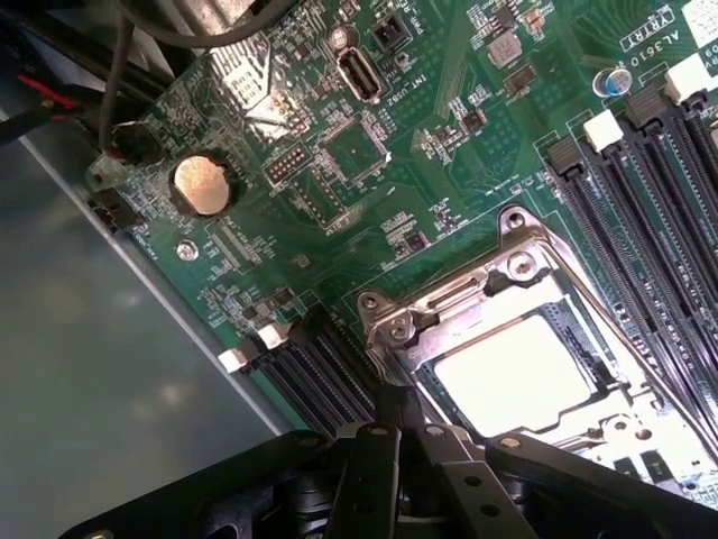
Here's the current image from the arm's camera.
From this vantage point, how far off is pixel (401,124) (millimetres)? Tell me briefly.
Roughly 132 mm.
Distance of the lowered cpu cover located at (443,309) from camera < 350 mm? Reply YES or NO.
YES
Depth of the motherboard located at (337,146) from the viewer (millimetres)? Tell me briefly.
That's 138 mm.
